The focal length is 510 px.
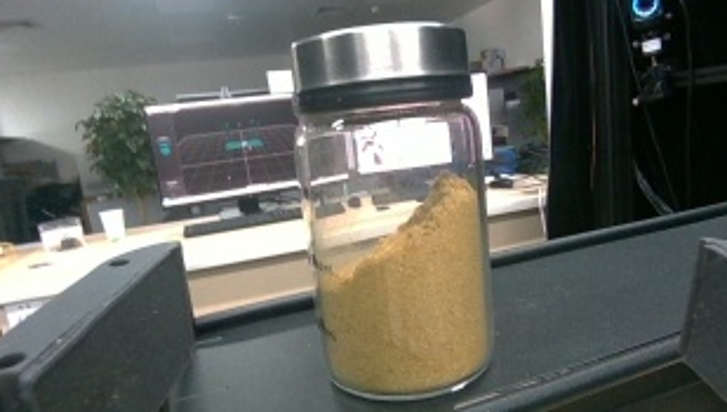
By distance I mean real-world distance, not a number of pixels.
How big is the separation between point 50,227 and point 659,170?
181.8 cm

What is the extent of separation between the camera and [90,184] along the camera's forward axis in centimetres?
460.0

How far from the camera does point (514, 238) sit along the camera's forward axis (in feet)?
5.430

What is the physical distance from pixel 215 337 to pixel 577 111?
1.332 meters

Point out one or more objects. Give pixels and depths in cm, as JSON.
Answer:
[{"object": "jar", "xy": [401, 227], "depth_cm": 14.9}]

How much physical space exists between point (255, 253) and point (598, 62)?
3.383 feet

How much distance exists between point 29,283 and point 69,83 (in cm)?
374.4

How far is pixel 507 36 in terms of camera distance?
4.892 meters

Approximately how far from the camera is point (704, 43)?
1187 millimetres

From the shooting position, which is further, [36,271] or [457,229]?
[36,271]

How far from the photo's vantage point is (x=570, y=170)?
4.485ft

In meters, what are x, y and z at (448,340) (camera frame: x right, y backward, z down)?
(0.026, -0.152, 0.040)

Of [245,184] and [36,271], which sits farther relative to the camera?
[245,184]

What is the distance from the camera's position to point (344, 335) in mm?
158

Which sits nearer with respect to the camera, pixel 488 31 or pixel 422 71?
pixel 422 71

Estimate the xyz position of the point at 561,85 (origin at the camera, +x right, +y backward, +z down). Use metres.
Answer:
(0.531, -1.351, -0.322)

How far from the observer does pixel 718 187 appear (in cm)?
119.5

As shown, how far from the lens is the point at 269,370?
187 mm
